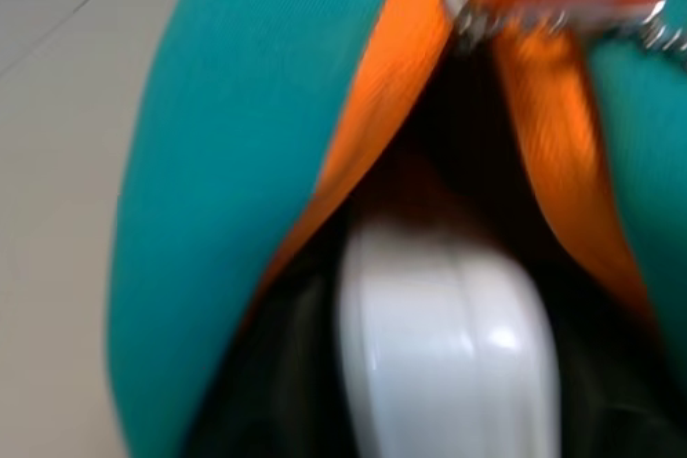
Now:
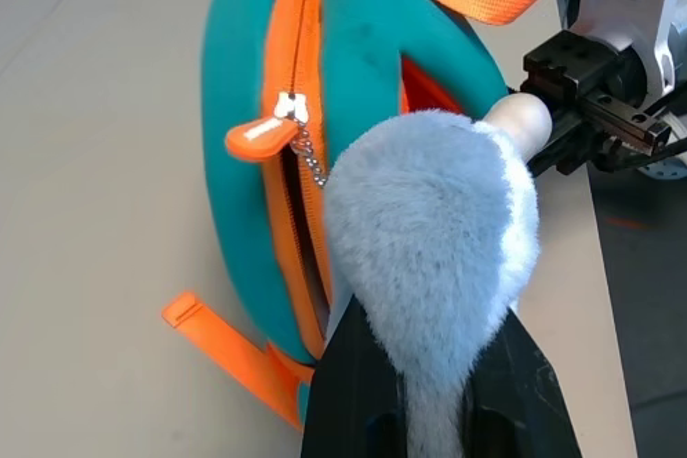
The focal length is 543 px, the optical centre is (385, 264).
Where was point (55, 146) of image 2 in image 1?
[42, 174]
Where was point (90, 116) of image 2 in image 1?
[93, 139]
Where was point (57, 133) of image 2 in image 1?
[47, 156]
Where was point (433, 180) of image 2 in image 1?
out of view
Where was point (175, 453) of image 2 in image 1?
out of view
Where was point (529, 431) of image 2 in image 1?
on the gripper
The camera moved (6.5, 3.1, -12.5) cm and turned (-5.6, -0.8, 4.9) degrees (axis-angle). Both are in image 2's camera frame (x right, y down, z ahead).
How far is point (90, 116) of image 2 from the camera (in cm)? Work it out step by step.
Same point in image 1: (93, 139)
Lens distortion: small
Without the rotation = (93, 139) rotated by (5.6, 0.8, -4.9) degrees = (83, 109)
Shift in x = 83 - 90 = -7 px, too small to triangulate
Depth ≈ 52.0 cm
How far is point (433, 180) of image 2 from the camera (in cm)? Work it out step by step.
Same point in image 1: out of view, so can't triangulate
Depth ≈ 10.0 cm
